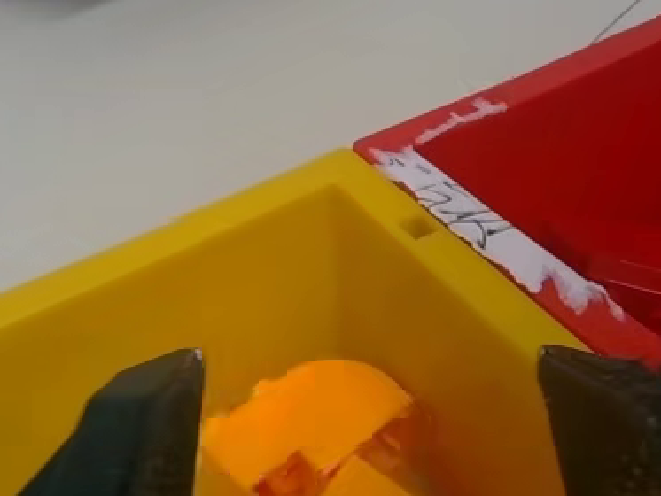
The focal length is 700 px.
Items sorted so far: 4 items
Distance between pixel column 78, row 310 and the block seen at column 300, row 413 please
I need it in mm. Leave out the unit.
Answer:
59
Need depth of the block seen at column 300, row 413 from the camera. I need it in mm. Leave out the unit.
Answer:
168
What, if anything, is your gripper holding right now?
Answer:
Nothing
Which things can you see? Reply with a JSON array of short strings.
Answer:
["yellow bin", "red bin", "orange objects", "torn white label with handwriting", "dark gripper fingers", "pale surface"]
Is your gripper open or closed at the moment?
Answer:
My gripper is open.
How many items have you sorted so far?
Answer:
4 items
